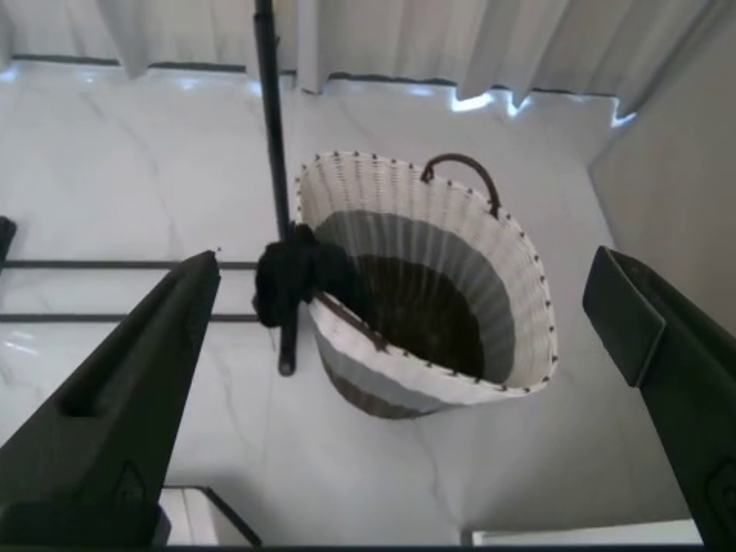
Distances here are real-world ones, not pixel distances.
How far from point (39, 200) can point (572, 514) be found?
1.493m

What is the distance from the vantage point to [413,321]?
1.119 meters

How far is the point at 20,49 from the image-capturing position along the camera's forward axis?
1.465 m

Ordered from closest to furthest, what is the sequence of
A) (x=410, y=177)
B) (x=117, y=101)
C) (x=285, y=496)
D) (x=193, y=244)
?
(x=410, y=177), (x=285, y=496), (x=193, y=244), (x=117, y=101)

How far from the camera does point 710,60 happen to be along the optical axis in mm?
1136

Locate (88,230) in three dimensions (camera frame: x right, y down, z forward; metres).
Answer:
(-0.713, -0.115, 1.253)

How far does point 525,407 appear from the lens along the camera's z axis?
1.143 metres

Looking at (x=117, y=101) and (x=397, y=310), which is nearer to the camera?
(x=397, y=310)

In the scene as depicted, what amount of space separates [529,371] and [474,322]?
0.274 meters

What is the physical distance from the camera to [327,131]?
1.485 metres

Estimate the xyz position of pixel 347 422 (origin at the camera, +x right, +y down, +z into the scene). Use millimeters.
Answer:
(-45, 321, 1085)

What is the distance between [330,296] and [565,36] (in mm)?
1233

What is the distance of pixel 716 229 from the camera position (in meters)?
1.099

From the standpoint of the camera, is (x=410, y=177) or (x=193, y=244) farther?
(x=193, y=244)

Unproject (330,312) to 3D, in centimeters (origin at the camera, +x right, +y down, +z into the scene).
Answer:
(-5.5, 5.3, 72.5)

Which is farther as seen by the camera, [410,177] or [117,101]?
[117,101]

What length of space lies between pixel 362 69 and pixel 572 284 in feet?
2.973

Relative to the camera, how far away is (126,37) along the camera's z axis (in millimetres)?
1418

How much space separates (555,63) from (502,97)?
0.612 feet

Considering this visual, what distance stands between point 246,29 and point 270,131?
35.42 inches

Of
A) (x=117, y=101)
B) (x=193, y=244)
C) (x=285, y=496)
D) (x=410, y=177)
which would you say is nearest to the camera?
(x=410, y=177)

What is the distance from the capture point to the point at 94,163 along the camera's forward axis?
135.2 centimetres

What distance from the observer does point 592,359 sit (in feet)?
3.988
